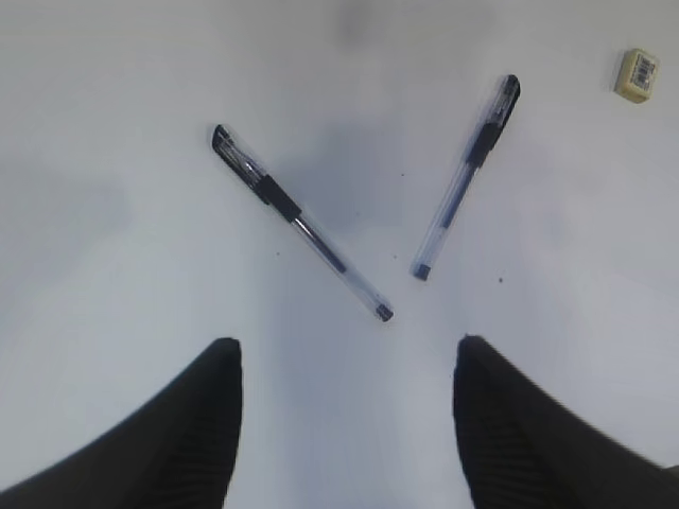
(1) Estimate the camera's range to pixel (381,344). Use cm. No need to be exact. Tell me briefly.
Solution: From the viewpoint of this photo, pixel (381,344) is 32 cm away.
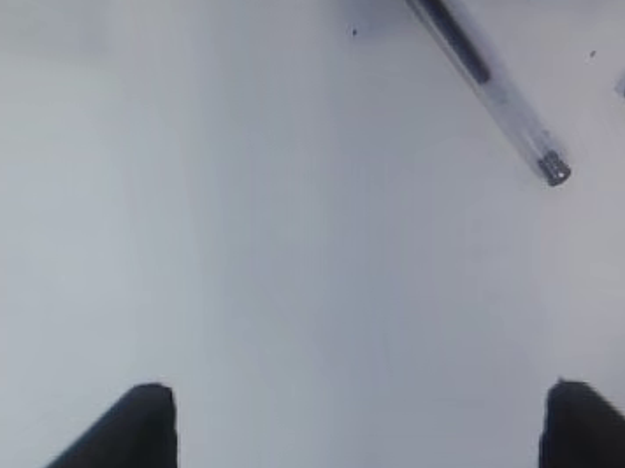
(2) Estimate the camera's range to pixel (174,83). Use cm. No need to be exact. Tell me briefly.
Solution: From the viewpoint of this photo, pixel (174,83) is 24 cm away.
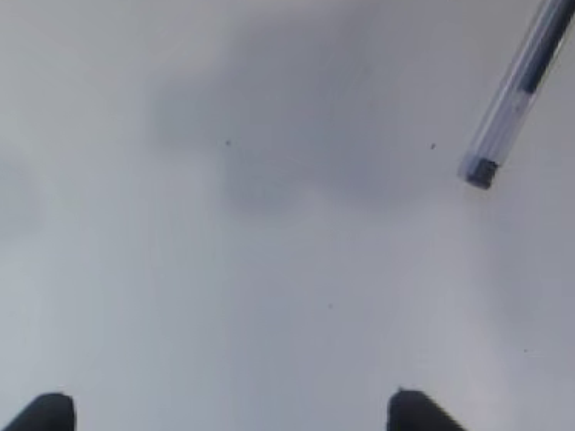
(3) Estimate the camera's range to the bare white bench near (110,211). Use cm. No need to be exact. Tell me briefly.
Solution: From the viewpoint of this photo, the bare white bench near (110,211) is 25 cm away.
